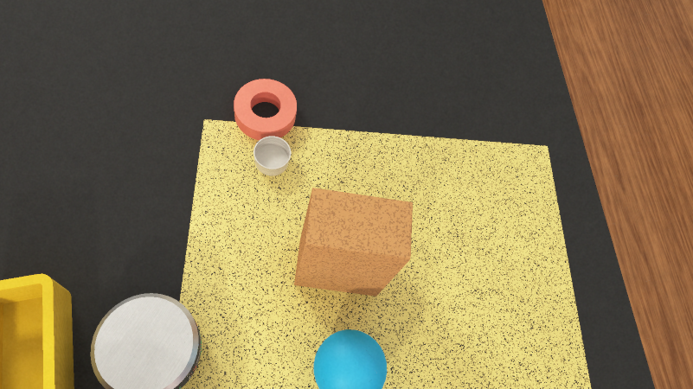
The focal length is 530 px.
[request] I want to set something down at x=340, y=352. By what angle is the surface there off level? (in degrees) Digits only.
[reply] 30
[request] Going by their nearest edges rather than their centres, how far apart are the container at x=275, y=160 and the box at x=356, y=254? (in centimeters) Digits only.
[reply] 7.1
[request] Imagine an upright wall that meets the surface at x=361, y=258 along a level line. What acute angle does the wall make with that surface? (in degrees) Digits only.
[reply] 0
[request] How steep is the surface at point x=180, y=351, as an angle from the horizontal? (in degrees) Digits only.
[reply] 0
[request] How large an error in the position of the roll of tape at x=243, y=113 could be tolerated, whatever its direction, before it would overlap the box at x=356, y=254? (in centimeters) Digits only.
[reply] 11.3
